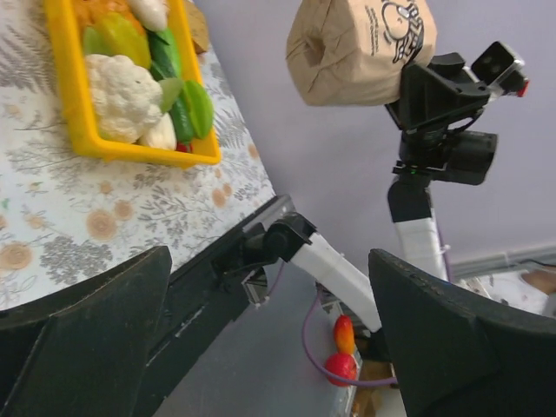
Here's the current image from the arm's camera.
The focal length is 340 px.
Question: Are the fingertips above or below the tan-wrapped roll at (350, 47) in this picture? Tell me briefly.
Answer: The fingertips appear below the tan-wrapped roll at (350, 47) in the picture.

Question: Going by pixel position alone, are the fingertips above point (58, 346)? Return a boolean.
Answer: True.

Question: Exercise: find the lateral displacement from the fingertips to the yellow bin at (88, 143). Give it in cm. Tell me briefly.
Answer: Should be 21.7 cm left.

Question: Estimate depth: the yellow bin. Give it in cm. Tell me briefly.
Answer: About 40.0 cm from the camera.

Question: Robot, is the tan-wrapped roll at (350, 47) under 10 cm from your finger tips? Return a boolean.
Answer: False

